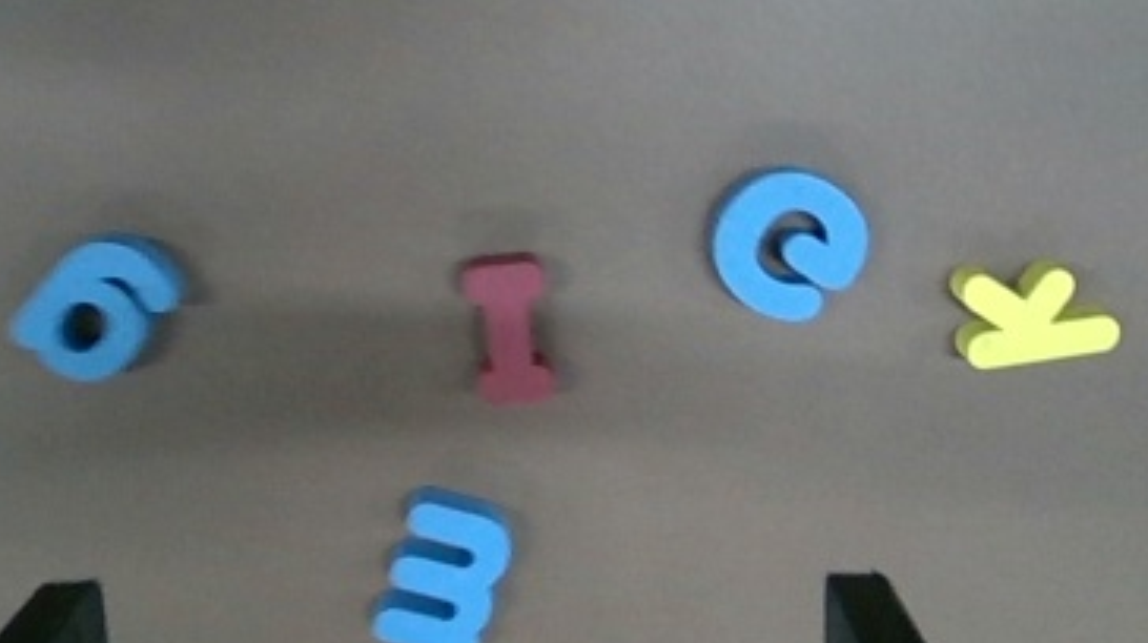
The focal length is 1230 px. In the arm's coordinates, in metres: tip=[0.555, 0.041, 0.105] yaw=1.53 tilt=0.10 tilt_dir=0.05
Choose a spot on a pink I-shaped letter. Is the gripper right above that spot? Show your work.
Pink I-shaped letter: at (503, 282)
Spot straight below the gripper: (489, 343)
Error right in the image: about 0.003 m
Error up in the image: about 0.013 m
Image right, in the arm's axes = (cos(yaw), sin(yaw)) = (cos(1.53), sin(1.53)) = (0.041, 0.999)
Image up, in the arm's axes = (-sin(yaw), cos(yaw)) = (-0.999, 0.041)
Move = error right * image right + error up * image up = 0.003 * (0.041, 0.999) + 0.013 * (-0.999, 0.041) = (-0.013, 0.004) m
Target = tip + move = (0.555, 0.041) + (-0.013, 0.004) = (0.542, 0.045) m
Length of the move = sqrt((-0.013)^2 + 0.004^2) = 0.014 m
Lined up (within 0.02 m)? 0.014 < 0.02, so yes
